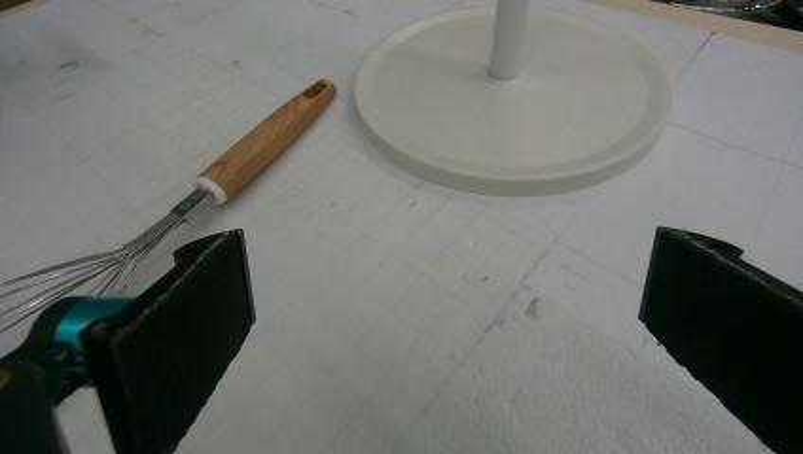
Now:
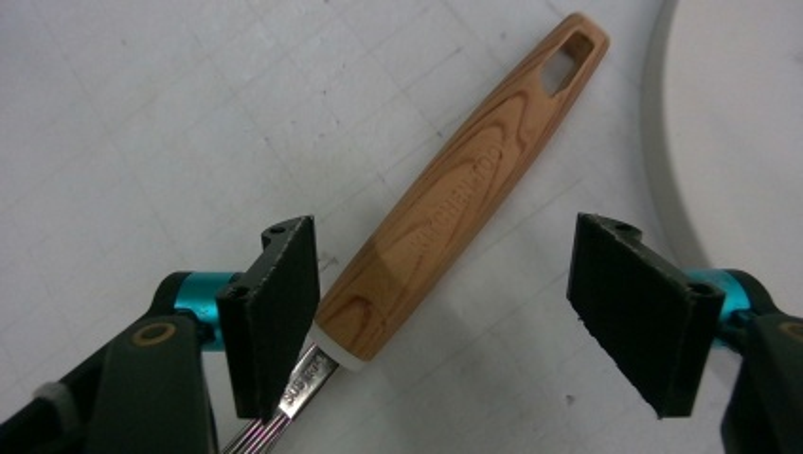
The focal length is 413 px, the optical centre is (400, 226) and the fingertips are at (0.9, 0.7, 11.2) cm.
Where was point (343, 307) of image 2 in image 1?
[212, 167]
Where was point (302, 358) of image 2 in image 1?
[190, 191]
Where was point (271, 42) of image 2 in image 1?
[184, 115]
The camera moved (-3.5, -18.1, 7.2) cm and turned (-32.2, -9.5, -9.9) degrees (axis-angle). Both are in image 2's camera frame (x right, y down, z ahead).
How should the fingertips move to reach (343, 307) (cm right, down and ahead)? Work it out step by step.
In image 1: (212, 167)
Lens distortion: small
Without the rotation = (212, 167) rotated by (32.2, 9.5, 9.9) degrees = (286, -147)
Shift in y = -147 - 307 = -454 px
Pixels from centre = -147 - 226 = -373 px
Depth = (focal length · move down - pixels from centre · move ahead) / shift = (413 · (-18.1) - (-373) · 7.2) / (-454) = (-7475.3 - (-2685.6)) / (-454) = -4789.7 / (-454) = 10.5 cm
Right of the camera = (x - centre x) · depth / focal length = (343 - 400) · 10.5 / 413 = -1.4 cm
Down from the camera = (y - centre y) · depth / focal length = (307 - 226) · 10.5 / 413 = 2.1 cm
Offset = (right, down, depth) - fingertips = (-1.4, 2.1, 10.5) - (0.9, 0.7, 11.2) = (-2.3, 1.4, -0.7) cm
If I closed now, would that point be between the fingertips? maybe
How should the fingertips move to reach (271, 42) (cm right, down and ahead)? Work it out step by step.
In image 1: (184, 115)
Lens distortion: small
Without the rotation = (184, 115) rotated by (32.2, 9.5, 9.9) degrees = (248, -243)
Shift in y = -243 - 42 = -285 px
Pixels from centre = -243 - 226 = -469 px
Depth = (focal length · move down - pixels from centre · move ahead) / shift = (413 · (-18.1) - (-469) · 7.2) / (-285) = (-7475.3 - (-3376.8)) / (-285) = -4098.5 / (-285) = 14.4 cm
Right of the camera = (x - centre x) · depth / focal length = (271 - 400) · 14.4 / 413 = -4.5 cm
Down from the camera = (y - centre y) · depth / focal length = (42 - 226) · 14.4 / 413 = -6.4 cm
Offset = (right, down, depth) - fingertips = (-4.5, -6.4, 14.4) - (0.9, 0.7, 11.2) = (-5.4, -7.1, 3.2) cm
If I closed now, would that point be between the fingertips? no
